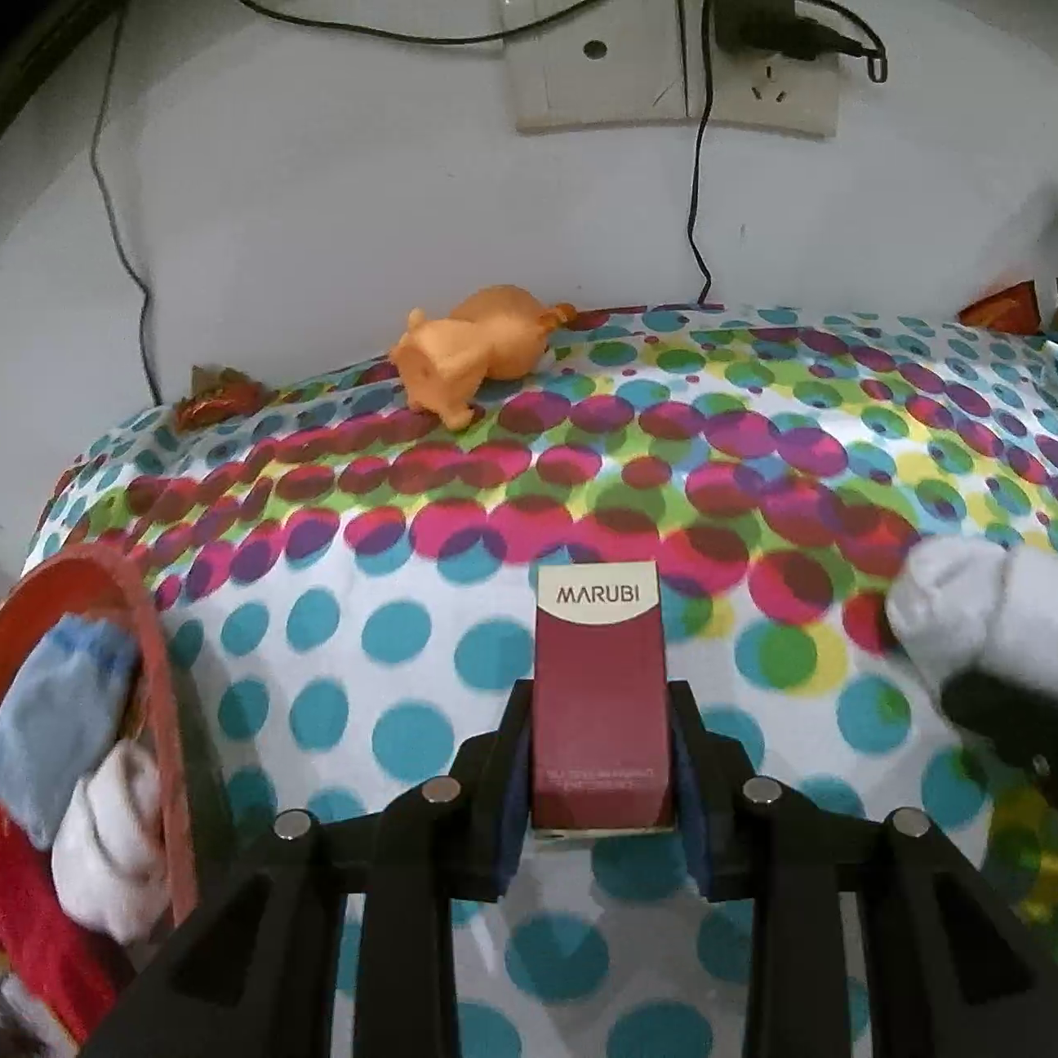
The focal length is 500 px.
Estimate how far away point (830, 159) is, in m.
0.189
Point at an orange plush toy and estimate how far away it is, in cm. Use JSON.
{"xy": [496, 334], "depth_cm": 19.0}
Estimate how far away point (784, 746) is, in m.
0.119
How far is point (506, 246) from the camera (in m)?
0.229
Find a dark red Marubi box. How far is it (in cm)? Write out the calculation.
Location: (601, 743)
Edges: (533, 699), (666, 696)
Size in the image = √((666 - 533)² + (699 - 696)²) = 133 px
Actual size ≈ 2.7 cm
Distance = focal length × actual size / size in the image = 500 × 2.7 / 133 = 10.2 cm
